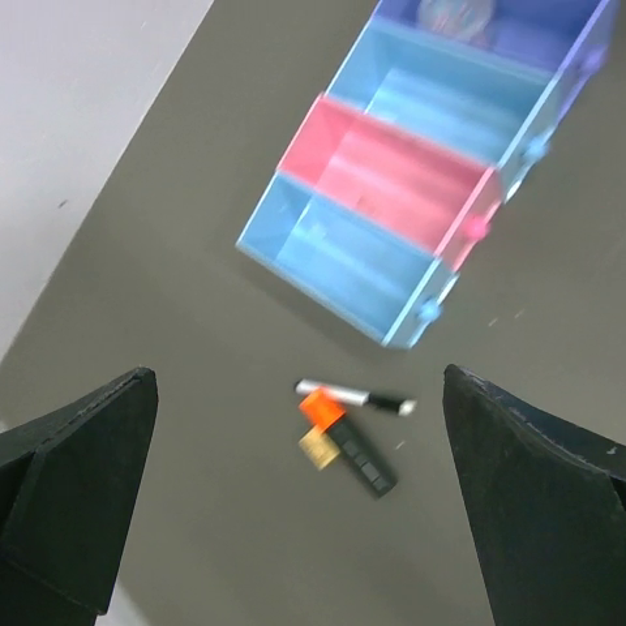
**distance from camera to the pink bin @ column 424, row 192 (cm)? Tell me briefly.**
45.6 cm from the camera.

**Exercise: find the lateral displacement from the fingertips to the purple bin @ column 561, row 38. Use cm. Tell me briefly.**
Roughly 22.1 cm right.

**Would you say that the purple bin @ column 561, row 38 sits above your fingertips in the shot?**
Yes.

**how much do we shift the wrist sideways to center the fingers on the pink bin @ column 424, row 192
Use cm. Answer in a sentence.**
It comes to 11.3 cm right.

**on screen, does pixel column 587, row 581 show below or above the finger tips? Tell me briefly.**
In the picture, pixel column 587, row 581 is below the finger tips.

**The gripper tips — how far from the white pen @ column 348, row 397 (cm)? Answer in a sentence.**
I'd put it at 31.6 cm.

